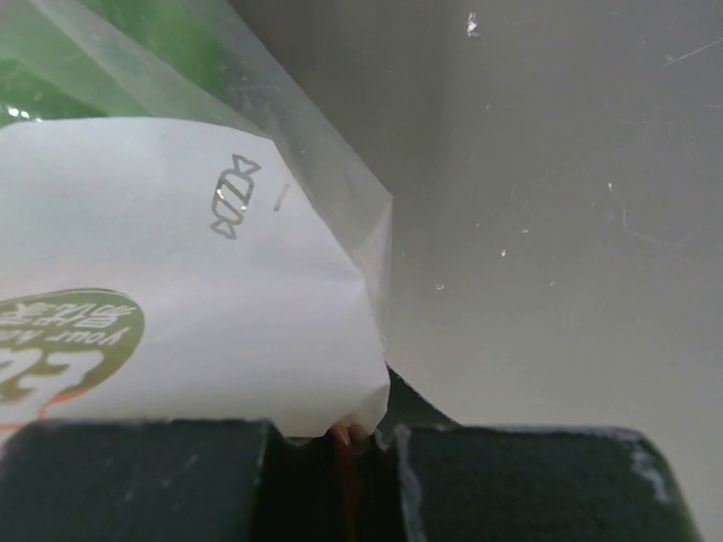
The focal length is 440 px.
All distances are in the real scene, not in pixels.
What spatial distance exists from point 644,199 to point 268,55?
15.9 cm

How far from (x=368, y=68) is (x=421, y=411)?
13.9 cm

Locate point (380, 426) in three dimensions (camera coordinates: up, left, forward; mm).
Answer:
(-26, -3, 76)

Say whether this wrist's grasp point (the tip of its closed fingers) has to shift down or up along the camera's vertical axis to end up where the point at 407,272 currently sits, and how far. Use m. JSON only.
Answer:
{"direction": "up", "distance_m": 0.021}

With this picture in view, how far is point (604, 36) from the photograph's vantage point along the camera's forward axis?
0.15m

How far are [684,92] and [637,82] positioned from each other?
15 millimetres

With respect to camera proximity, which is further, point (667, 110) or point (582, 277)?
point (582, 277)

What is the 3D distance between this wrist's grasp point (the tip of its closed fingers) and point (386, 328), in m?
0.08

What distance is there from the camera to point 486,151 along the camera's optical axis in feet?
0.57

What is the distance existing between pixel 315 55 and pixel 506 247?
0.366 feet

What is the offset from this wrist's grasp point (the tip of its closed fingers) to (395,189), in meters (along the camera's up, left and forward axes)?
(0.057, -0.019, 0.042)

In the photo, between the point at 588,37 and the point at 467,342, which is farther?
the point at 467,342

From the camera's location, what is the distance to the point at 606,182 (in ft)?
0.54

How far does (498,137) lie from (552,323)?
85mm

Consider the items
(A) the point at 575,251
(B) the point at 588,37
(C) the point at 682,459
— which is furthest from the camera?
(C) the point at 682,459

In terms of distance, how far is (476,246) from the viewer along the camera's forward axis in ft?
0.63

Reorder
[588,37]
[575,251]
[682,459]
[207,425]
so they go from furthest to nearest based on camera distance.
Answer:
[682,459]
[575,251]
[588,37]
[207,425]

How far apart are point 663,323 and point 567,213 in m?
0.06

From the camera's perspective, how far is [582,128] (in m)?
0.16

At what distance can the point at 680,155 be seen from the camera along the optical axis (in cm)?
15.4

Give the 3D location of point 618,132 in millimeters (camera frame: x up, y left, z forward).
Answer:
(51, -92, 157)

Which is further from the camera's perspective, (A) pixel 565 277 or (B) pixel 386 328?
(B) pixel 386 328

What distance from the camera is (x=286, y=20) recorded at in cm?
17.5

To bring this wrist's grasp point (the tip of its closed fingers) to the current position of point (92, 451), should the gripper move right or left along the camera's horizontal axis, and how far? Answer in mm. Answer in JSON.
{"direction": "left", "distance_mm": 16}

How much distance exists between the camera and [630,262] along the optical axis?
0.573 feet

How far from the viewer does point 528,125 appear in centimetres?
16.5

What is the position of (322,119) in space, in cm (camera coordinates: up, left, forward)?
(6.6, 1.7, 18.8)
